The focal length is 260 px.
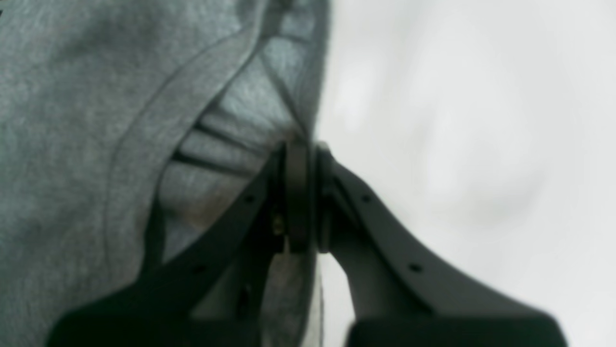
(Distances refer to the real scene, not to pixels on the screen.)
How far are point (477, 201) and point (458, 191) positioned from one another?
1.1 centimetres

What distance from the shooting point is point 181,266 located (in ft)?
0.190

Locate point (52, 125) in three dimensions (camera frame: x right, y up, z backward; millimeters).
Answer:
(-120, 23, -122)

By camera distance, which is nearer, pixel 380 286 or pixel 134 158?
pixel 380 286

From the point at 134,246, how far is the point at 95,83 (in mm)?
78

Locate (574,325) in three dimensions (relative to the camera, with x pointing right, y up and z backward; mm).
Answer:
(131, -75, -127)

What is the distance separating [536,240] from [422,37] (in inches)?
4.60

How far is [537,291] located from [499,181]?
0.187 ft

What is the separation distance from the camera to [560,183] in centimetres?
13.1

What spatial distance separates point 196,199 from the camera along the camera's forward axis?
123mm

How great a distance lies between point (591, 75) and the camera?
0.132m

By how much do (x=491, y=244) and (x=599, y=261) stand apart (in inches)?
2.20

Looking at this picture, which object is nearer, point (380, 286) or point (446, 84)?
point (380, 286)

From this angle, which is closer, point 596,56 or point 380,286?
point 380,286

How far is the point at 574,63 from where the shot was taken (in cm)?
13.3

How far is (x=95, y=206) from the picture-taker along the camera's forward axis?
12.2cm

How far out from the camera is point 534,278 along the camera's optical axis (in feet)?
0.423

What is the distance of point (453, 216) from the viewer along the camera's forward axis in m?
0.130

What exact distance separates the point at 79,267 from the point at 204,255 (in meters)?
0.104

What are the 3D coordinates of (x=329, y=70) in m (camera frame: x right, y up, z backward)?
(0.010, 0.049, -0.126)

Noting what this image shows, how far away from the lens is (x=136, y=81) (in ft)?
0.406
